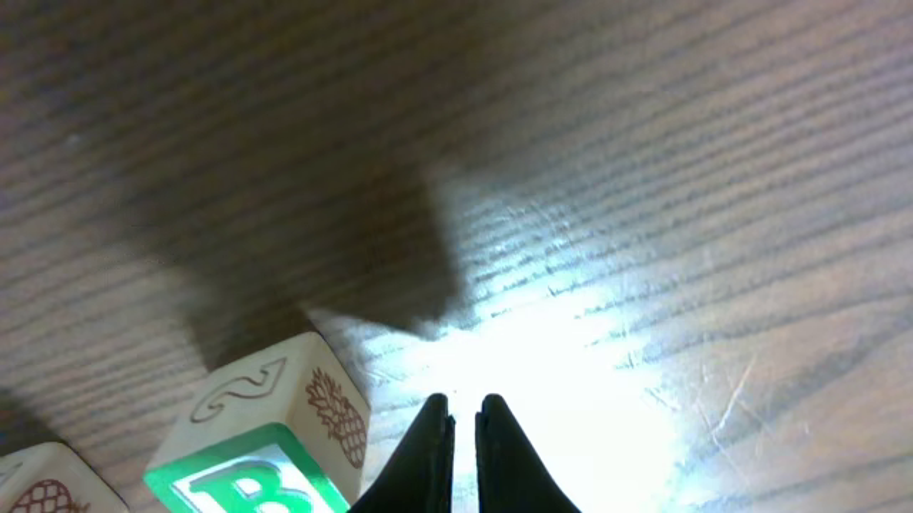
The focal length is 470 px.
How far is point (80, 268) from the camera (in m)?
0.098
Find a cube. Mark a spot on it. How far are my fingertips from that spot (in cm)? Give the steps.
Where the fingertips would meet: pixel (455, 420), depth ≈ 9.5 cm
Cube: pixel (264, 443), depth ≈ 8.7 cm
Ahead = object depth - fingertip depth = 8.7 - 9.5 = -0.8 cm
Right of the fingertips ≈ -3.6 cm
Down from the fingertips ≈ 0.2 cm
Straight-line distance = √(ahead² + right² + down²) = √((-0.8)² + (-3.6)² + 0.2²) = 3.7 cm
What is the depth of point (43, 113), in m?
0.086
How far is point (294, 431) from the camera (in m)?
0.087
